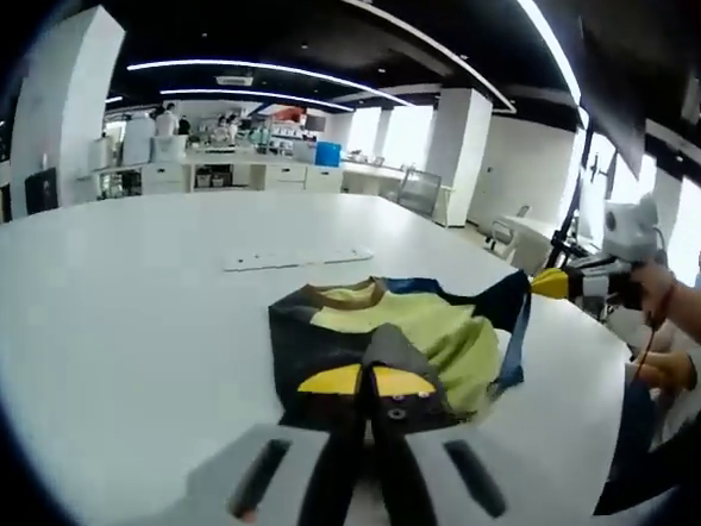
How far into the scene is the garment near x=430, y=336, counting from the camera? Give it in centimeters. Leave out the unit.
26
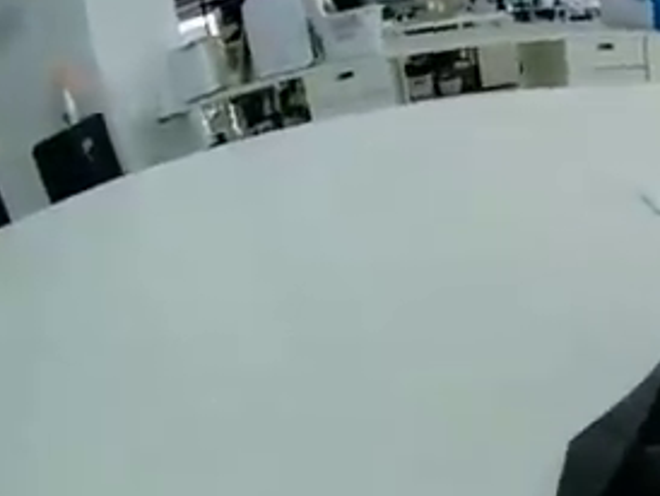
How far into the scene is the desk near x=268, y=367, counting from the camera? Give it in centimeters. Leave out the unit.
32
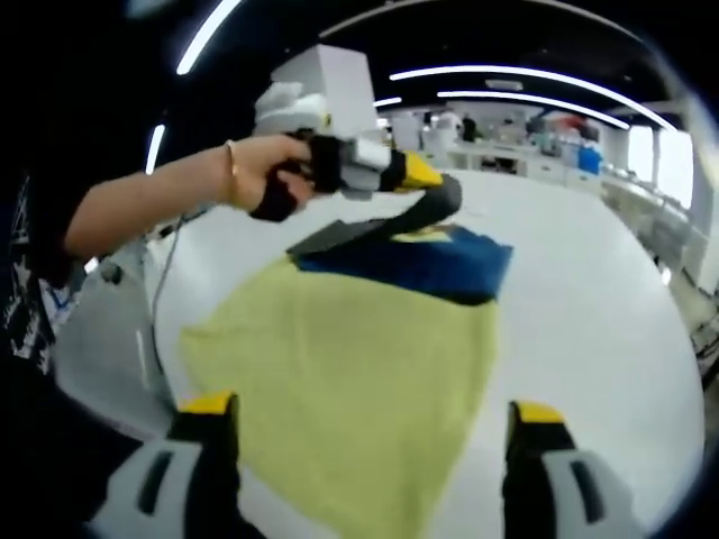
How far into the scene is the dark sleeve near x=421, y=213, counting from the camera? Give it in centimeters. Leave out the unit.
25
